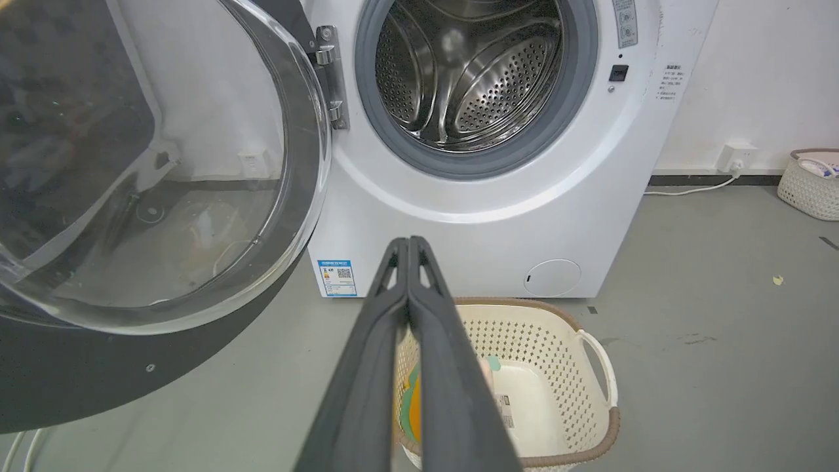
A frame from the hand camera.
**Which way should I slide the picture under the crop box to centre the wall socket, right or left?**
left

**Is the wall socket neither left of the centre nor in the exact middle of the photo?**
yes

